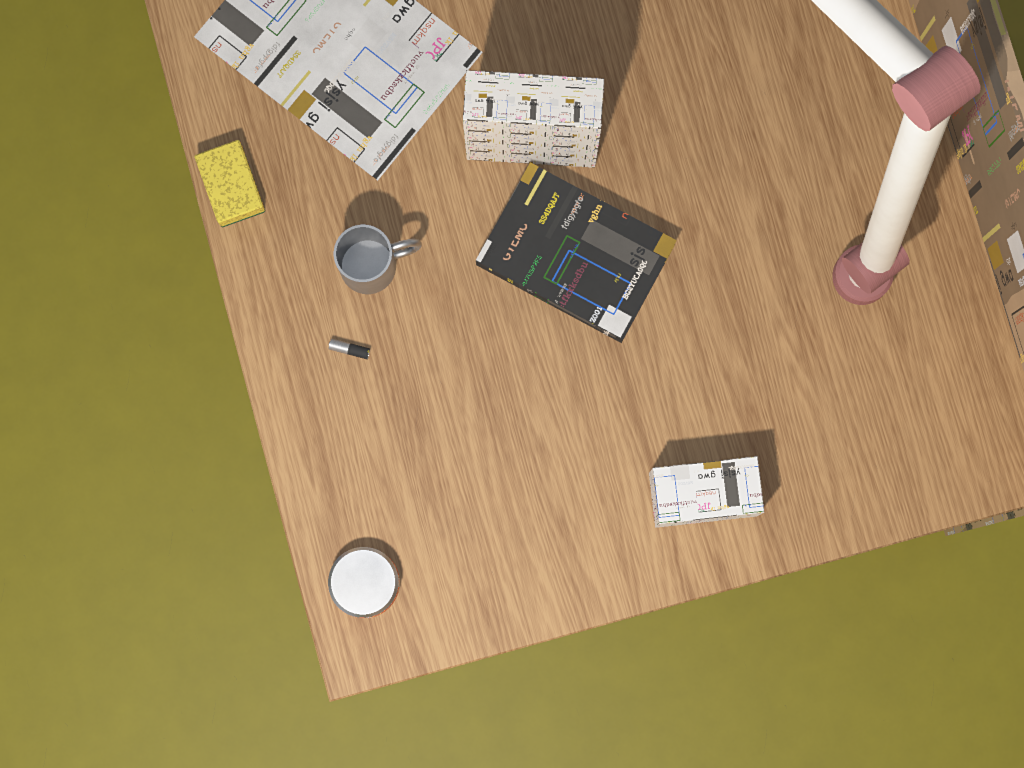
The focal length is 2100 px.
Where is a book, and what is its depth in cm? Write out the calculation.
Pixel: (575, 252)
Edges: (502, 213), (648, 291)
Size in pixels = √((648 - 502)² + (291 - 213)²) = 166 px
True size ≈ 20.4 cm
Depth = focal length · true size / size in pixels = 2100 · 20.4 / 166 = 258.1 cm
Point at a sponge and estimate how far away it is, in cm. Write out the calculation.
Pixel: (229, 183)
Edges: (216, 147), (242, 219)
Size in pixels = √((242 - 216)² + (219 - 147)²) = 77 px
True size ≈ 9.6 cm
Depth = focal length · true size / size in pixels = 2100 · 9.6 / 77 = 261.8 cm
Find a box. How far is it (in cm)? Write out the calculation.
Pixel: (706, 492)
Edges: (652, 497), (760, 486)
Size in pixels = √((760 - 652)² + (497 - 486)²) = 109 px
True size ≈ 12.9 cm
Depth = focal length · true size / size in pixels = 2100 · 12.9 / 109 = 248.5 cm
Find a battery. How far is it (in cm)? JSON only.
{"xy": [349, 349], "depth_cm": 257.9}
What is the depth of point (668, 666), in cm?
326.1
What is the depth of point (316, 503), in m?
2.569
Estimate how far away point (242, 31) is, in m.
2.643
